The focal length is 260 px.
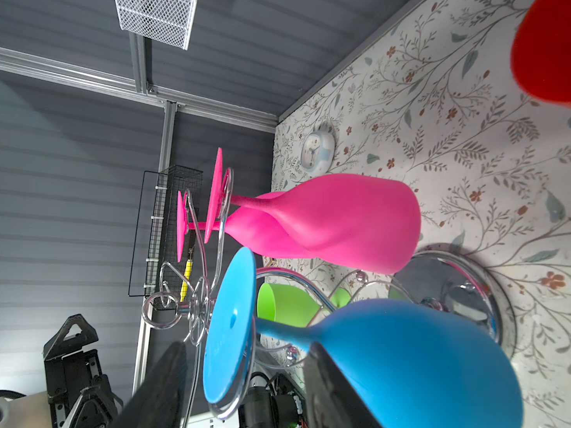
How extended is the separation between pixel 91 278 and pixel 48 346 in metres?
0.461

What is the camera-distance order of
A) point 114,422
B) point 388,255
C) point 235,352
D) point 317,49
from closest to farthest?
point 114,422 < point 235,352 < point 388,255 < point 317,49

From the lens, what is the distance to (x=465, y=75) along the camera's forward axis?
38.5cm

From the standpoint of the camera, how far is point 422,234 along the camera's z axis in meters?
0.418

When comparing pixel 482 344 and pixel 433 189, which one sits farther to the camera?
pixel 433 189

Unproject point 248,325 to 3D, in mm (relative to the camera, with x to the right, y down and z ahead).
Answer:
(-18, 49, 123)

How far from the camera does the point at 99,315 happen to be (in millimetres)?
706

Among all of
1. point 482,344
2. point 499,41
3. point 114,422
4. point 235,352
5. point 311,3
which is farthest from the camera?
point 311,3

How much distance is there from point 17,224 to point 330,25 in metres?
0.922

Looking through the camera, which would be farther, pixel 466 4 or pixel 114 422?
pixel 466 4

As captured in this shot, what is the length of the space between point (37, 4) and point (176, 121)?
0.413 m

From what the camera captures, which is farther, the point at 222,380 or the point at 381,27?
the point at 381,27

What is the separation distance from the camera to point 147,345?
751mm

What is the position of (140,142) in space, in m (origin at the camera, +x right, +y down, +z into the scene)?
(-0.470, -0.217, 0.777)

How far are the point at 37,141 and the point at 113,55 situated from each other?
32.5cm

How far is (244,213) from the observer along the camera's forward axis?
305 mm

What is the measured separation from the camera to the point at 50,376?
0.309 m

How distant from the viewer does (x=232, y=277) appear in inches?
6.45

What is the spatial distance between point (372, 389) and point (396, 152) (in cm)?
39.6

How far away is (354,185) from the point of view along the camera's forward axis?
0.230 metres

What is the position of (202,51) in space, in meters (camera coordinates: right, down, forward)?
(-0.211, -0.382, 0.621)

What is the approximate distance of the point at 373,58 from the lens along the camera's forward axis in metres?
0.538

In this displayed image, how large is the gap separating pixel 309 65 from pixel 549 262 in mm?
591
